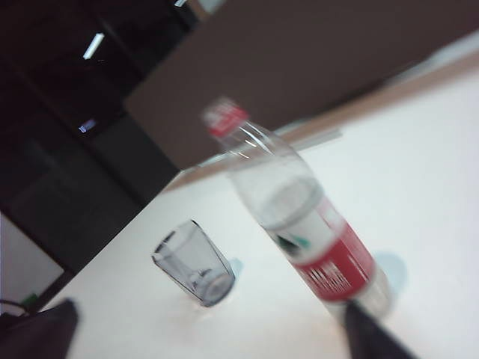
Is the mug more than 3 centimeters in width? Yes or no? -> Yes
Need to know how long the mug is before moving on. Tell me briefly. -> Roughly 12.6 centimeters at its longest.
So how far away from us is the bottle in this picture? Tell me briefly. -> It's 26.8 centimeters away.
